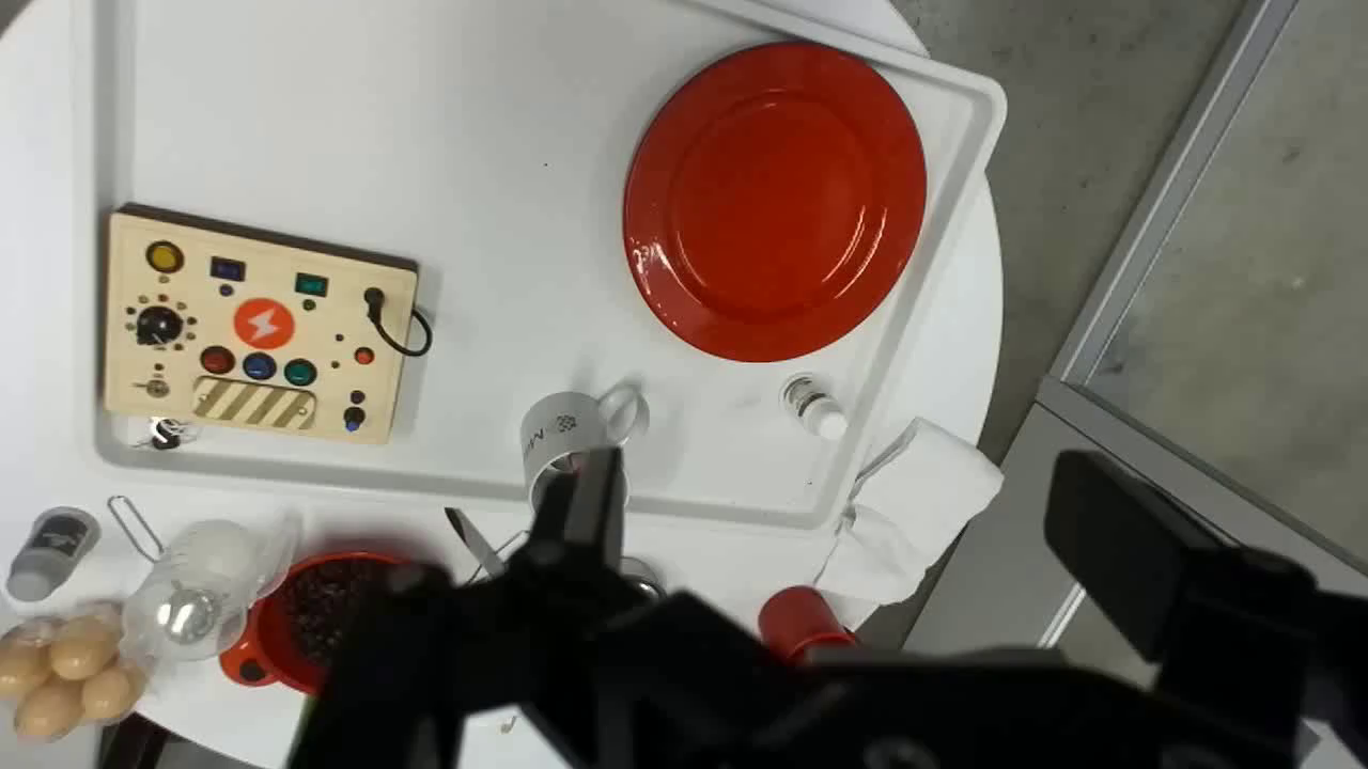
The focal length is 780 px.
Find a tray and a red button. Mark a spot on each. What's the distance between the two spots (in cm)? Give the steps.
Tray: pixel (410, 129), depth ≈ 55.5 cm
Red button: pixel (263, 322), depth ≈ 55.7 cm
Gap in the image plane ≈ 17.2 cm
Depth gap = 55.7 - 55.5 = 0.2 cm
Distance = √(gap in the image plane² + depth gap²) = √(17.2² + 0.2²) = 17.2 cm
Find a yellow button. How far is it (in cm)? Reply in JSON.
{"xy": [164, 254], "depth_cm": 52.5}
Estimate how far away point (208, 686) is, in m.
0.733
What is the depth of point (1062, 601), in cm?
163.7
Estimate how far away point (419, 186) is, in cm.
57.2
